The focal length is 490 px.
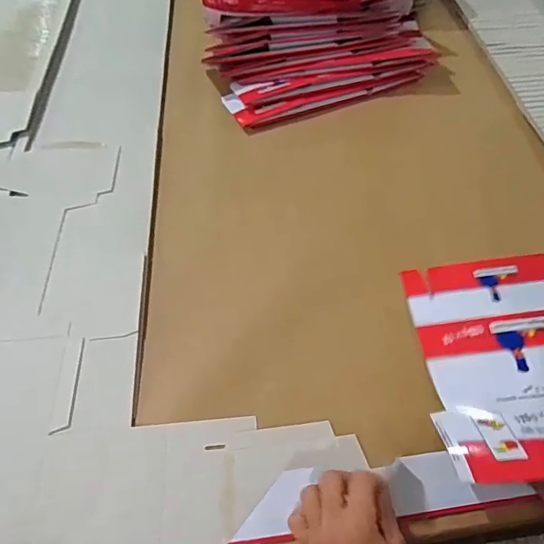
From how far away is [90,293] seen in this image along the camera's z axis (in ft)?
2.04

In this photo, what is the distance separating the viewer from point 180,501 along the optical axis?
1.500ft

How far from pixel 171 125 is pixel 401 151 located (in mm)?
363

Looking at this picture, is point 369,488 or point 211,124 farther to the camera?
point 211,124

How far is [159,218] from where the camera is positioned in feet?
2.28

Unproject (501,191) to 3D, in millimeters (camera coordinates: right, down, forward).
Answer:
(340, -118, 694)

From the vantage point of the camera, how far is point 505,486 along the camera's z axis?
0.41 metres

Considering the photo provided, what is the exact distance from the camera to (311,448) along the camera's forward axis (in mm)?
477

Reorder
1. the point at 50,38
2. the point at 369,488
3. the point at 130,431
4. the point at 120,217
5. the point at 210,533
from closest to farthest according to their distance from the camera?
the point at 369,488
the point at 210,533
the point at 130,431
the point at 120,217
the point at 50,38

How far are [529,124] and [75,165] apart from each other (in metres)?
0.71

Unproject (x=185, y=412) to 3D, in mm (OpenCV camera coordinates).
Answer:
(-89, 149, 518)

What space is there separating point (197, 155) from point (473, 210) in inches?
16.36

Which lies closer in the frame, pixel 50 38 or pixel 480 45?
pixel 480 45

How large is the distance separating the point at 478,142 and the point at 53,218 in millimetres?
632

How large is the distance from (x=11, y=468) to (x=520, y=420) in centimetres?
49.7

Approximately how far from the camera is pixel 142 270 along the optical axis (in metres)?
0.64

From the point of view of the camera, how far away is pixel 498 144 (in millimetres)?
753

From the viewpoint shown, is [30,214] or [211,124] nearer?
[30,214]

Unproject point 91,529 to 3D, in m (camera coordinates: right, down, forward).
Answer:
(-0.157, 0.229, 0.438)

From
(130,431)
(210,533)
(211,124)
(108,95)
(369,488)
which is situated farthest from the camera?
(108,95)

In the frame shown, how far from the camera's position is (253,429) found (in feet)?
1.63

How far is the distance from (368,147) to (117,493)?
0.58 meters

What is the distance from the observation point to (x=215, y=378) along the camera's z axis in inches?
21.32
